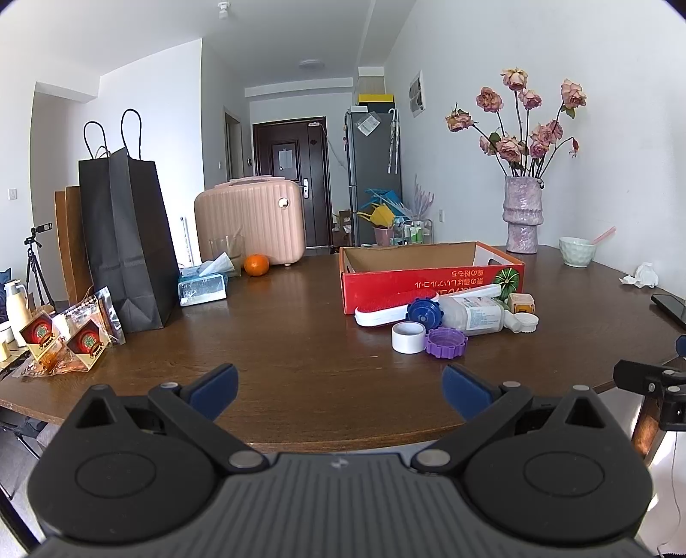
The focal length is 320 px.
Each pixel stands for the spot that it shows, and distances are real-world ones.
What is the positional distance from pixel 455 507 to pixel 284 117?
540.5 centimetres

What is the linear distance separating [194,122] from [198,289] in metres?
2.75

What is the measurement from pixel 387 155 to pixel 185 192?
7.088ft

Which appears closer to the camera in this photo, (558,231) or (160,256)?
(160,256)

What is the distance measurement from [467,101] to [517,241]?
1.12m

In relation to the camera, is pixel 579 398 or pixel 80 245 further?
pixel 80 245

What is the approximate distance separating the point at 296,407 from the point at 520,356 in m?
0.28

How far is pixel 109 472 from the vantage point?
44 millimetres

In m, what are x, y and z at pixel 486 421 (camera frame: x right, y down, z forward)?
(0.038, 0.035, 0.072)

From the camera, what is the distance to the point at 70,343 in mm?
351

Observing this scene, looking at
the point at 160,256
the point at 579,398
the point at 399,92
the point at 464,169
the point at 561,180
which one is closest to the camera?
the point at 579,398

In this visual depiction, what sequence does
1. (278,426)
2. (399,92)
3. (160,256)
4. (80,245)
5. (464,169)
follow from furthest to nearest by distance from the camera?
(399,92)
(464,169)
(160,256)
(80,245)
(278,426)

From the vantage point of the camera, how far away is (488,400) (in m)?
0.10

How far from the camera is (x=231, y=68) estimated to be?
3239mm

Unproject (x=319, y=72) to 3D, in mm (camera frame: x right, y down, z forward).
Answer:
(-315, -3072, 3838)

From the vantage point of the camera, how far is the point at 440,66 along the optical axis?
176.5cm

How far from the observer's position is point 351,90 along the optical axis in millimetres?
4340

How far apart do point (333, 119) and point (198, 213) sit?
15.012ft

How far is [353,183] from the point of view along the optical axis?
3410 mm

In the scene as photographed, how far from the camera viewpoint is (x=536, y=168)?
812mm

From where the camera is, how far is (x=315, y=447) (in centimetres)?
25.7

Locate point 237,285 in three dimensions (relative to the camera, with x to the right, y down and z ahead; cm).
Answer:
(-25.1, -0.4, 74.3)

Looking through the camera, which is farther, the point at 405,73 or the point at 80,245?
the point at 405,73
